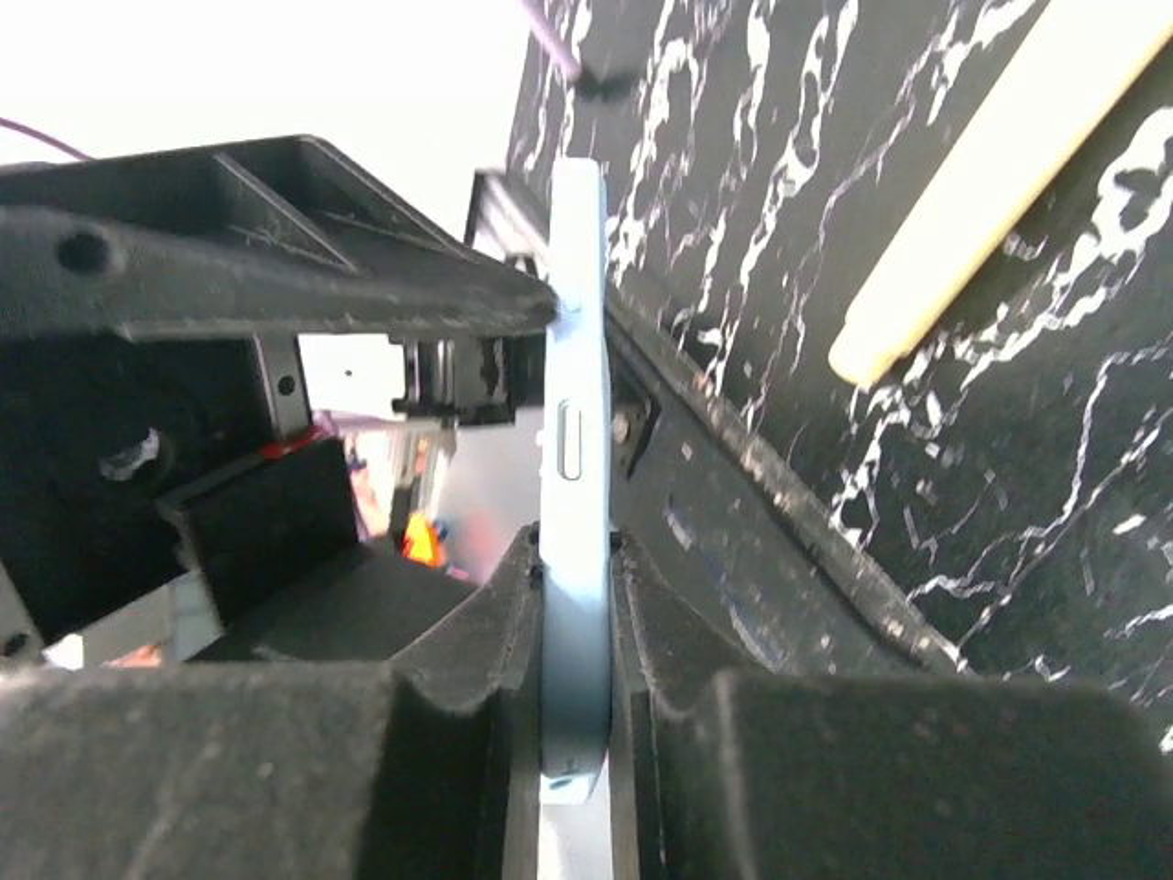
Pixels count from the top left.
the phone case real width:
12 mm
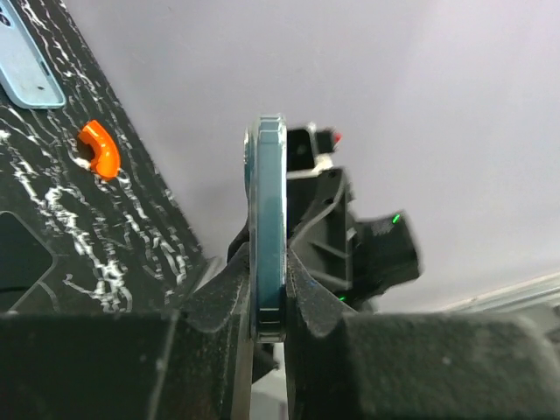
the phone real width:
11 mm
